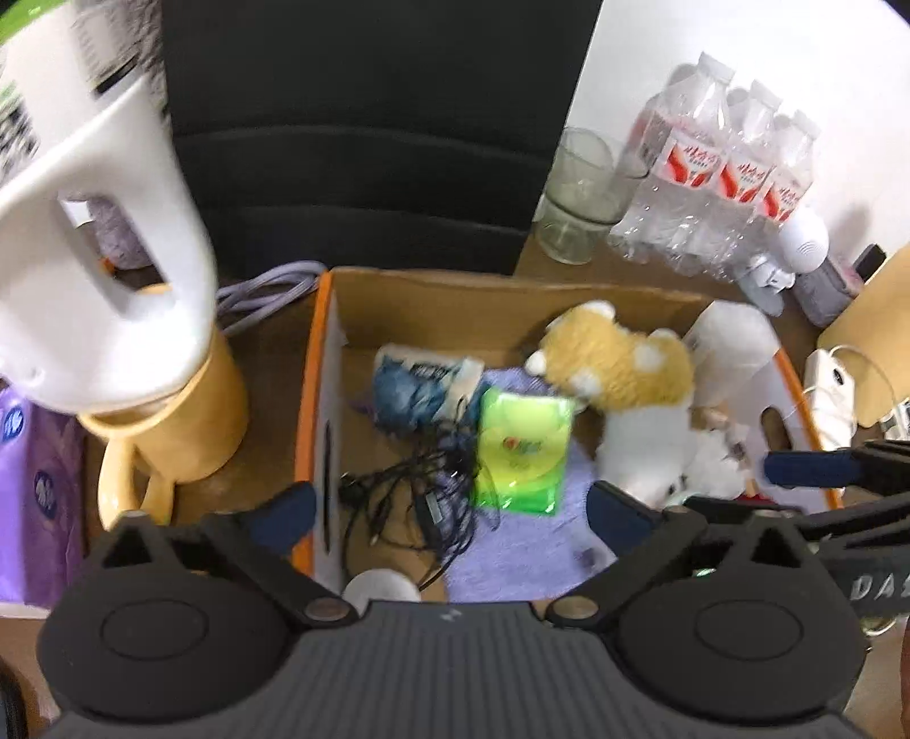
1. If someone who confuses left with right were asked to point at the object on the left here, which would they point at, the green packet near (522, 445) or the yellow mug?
the green packet
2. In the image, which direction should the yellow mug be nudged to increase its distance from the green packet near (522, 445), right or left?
left
